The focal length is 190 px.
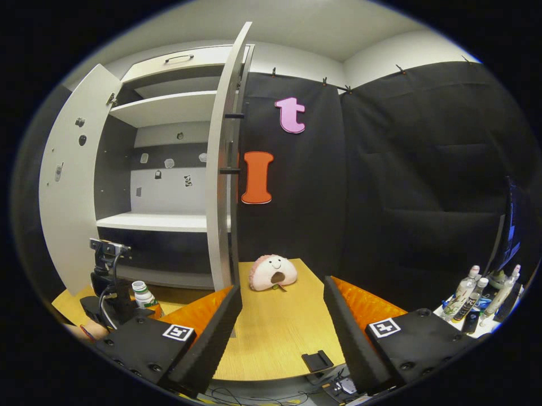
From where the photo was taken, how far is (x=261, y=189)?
0.975 meters

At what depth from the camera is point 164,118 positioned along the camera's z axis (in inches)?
23.86

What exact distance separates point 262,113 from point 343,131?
22.42 inches

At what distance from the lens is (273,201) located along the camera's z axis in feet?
3.298

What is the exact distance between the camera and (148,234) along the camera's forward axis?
740 millimetres

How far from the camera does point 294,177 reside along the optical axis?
3.364 feet

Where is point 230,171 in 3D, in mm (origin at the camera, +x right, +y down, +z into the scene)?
(-59, -52, 256)

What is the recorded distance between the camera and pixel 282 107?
977mm

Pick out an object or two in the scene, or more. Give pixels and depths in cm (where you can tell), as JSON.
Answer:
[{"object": "pink plush toy", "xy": [272, 273], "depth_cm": 69.9}, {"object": "black clip", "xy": [318, 359]}]

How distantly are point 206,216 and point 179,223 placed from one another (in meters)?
0.345

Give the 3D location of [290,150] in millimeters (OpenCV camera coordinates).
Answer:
(112, -352, 1008)

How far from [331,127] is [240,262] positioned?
113.1 centimetres

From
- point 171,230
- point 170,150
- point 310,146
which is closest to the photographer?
point 171,230

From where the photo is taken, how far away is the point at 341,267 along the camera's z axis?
1.141 m

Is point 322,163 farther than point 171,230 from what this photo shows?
Yes

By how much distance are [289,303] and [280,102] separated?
1221 mm

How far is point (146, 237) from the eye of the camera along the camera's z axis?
73.7 centimetres

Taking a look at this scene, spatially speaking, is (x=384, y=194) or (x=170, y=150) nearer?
(x=170, y=150)
